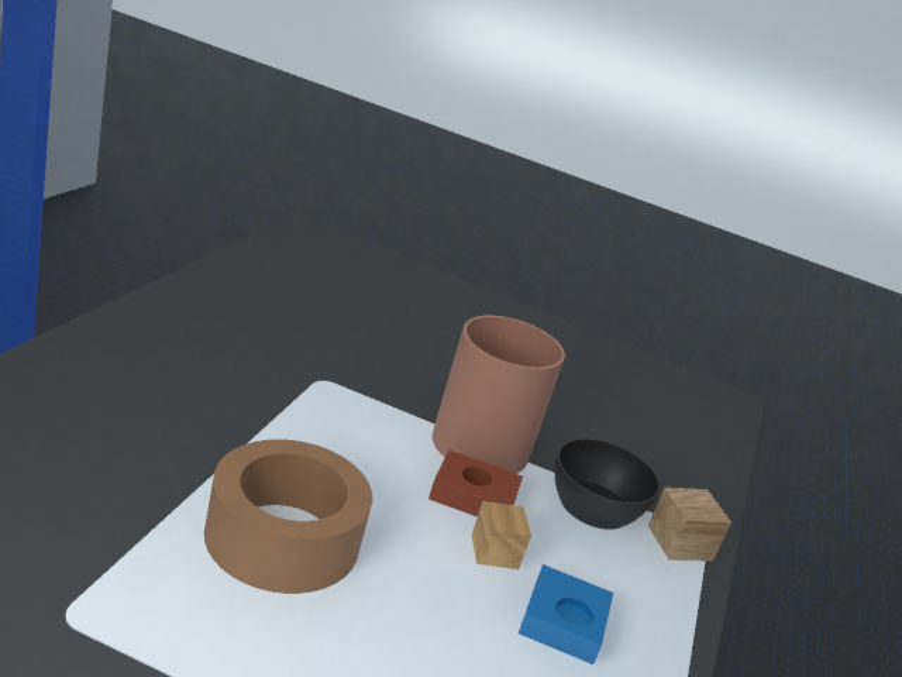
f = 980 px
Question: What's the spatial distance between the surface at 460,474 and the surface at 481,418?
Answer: about 0.052 metres

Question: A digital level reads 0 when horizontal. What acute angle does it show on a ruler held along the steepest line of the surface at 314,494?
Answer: about 90 deg

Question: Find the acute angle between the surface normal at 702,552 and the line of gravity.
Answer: about 90 deg

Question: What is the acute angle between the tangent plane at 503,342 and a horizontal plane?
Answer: about 90 deg

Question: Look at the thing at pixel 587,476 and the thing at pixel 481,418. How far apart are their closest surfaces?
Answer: about 0.025 metres

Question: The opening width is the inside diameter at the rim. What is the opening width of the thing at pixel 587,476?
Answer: about 0.087 metres

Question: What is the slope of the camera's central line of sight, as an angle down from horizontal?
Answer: about 26 deg

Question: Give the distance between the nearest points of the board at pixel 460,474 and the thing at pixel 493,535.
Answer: about 0.016 metres

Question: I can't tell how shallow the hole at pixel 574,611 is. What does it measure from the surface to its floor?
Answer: about 0.006 metres

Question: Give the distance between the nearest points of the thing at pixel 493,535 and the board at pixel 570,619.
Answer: about 0.016 metres

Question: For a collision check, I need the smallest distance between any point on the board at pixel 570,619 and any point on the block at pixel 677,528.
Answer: about 0.101 metres

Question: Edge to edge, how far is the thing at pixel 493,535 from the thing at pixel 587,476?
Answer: about 0.061 metres

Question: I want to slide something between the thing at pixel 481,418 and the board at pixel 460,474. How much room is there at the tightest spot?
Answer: about 0.008 metres

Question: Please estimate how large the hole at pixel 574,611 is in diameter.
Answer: about 0.028 metres

